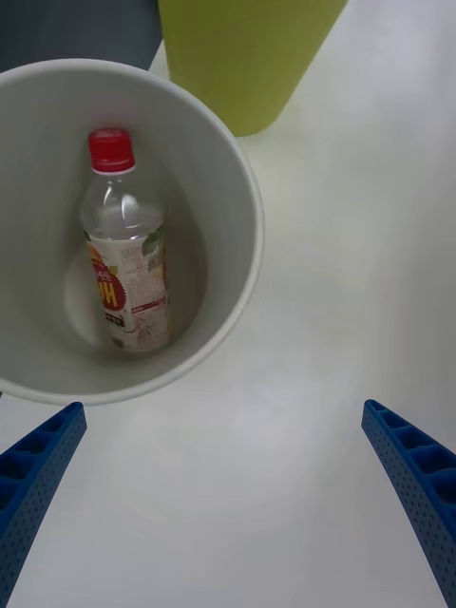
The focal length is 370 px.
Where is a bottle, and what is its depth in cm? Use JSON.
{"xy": [125, 241], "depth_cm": 29.9}
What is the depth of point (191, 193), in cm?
30.5
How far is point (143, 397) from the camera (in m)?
0.421
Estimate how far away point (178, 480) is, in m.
0.415
